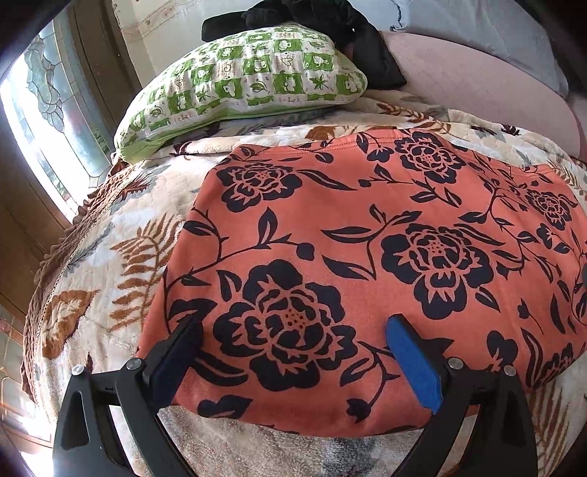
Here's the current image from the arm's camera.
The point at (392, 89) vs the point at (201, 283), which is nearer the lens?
The point at (201, 283).
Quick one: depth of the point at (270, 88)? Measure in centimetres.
27.9 cm.
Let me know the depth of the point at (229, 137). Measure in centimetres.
29.8 cm.
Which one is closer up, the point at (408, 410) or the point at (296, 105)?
The point at (408, 410).
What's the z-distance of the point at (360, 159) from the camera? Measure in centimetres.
20.7 cm.
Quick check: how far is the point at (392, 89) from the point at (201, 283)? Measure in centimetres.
46.4 cm.
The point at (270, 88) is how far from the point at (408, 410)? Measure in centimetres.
39.4 cm.
